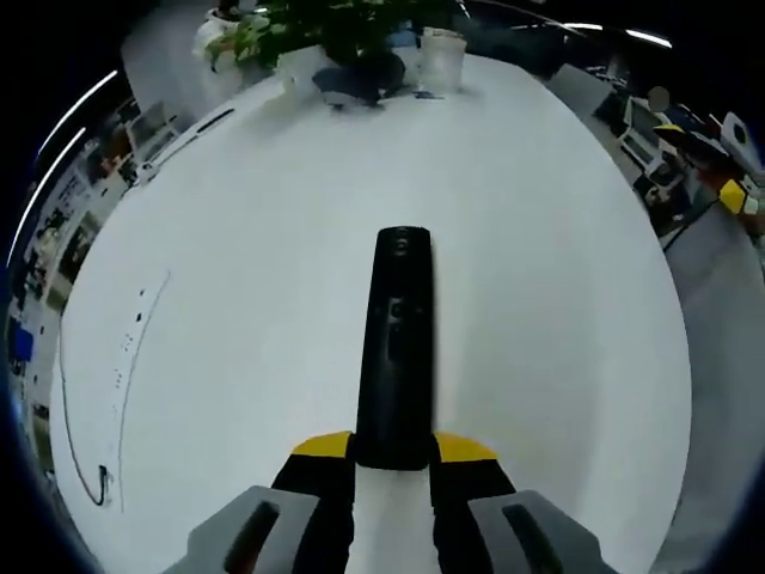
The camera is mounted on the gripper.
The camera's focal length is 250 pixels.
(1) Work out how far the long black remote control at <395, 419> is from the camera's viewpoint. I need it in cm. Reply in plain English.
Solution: In this image, the depth of the long black remote control at <395, 419> is roughly 11.0 centimetres.
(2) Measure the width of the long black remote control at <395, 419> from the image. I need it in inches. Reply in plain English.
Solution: The real-world width of the long black remote control at <395, 419> is close to 1.4 inches.
